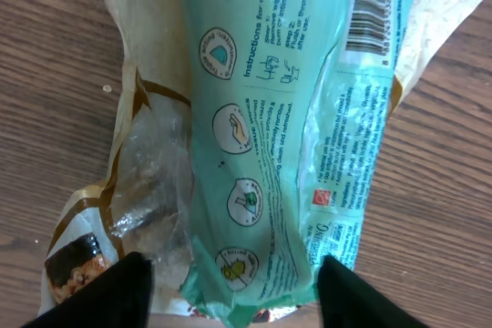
**Question:** To help someone find the teal packet at pixel (285, 137), should I tell them to look right of the barcode in the image?
**Answer:** no

**Question:** If the barcode slid steadily leftward across the picture while the teal packet at pixel (285, 137) stayed put, would their side-to-side gap shrink at first?
**Answer:** yes

**Question:** If a printer prints this photo starting from its top edge, which of the teal packet at pixel (285, 137) or the barcode gets printed first?
**Answer:** the barcode

